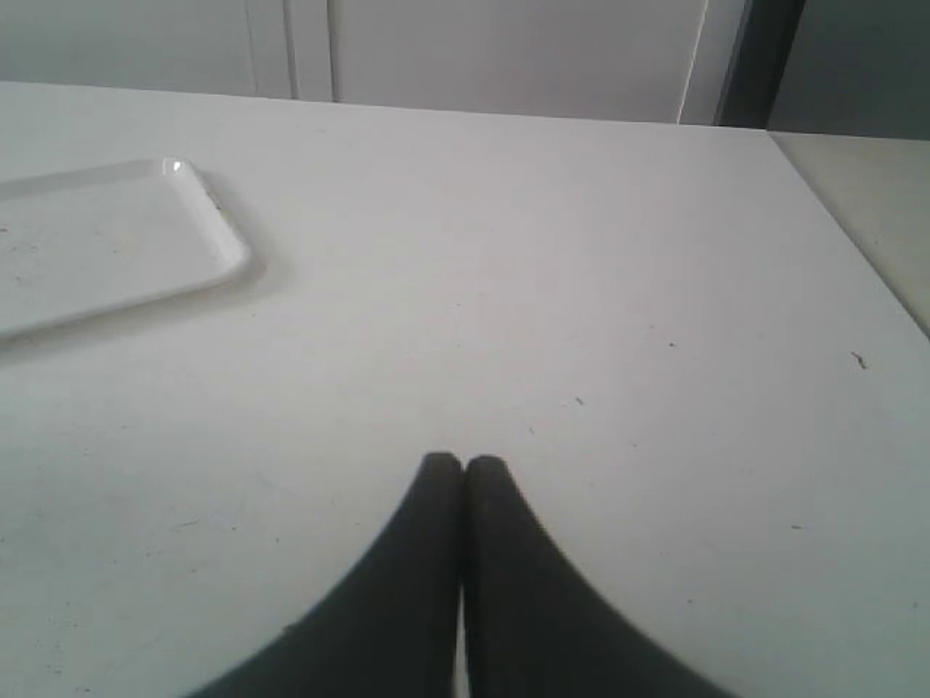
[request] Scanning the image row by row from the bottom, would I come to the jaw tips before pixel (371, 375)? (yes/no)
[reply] Yes.
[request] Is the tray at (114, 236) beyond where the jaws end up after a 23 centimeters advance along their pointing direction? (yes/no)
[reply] Yes.
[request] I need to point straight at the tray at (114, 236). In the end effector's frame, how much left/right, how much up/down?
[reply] 22.5 centimeters left / 4.4 centimeters down.
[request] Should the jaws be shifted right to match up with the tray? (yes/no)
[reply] No.
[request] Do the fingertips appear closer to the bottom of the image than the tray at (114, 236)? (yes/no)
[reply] Yes.
